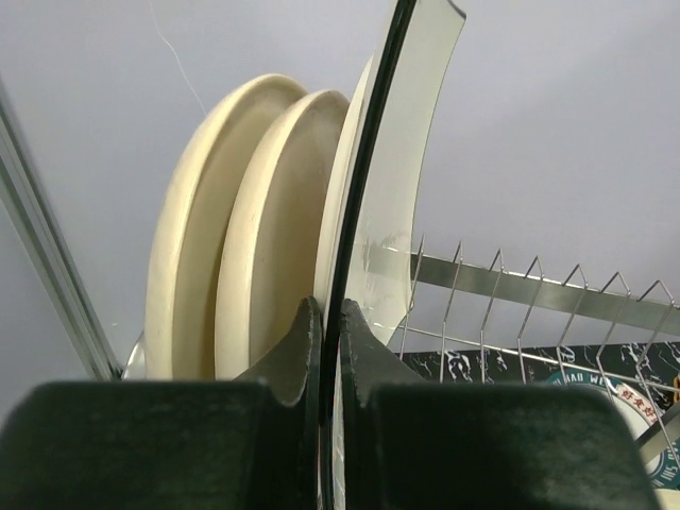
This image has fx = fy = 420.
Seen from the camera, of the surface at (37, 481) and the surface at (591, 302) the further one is the surface at (591, 302).
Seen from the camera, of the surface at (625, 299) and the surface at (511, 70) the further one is the surface at (511, 70).
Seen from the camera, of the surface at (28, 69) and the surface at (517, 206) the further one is the surface at (517, 206).
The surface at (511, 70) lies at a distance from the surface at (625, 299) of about 27 centimeters.
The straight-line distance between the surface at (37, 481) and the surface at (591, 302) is 37 centimeters.
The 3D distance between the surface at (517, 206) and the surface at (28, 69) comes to 57 centimeters.
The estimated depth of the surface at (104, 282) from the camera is 56 centimeters.
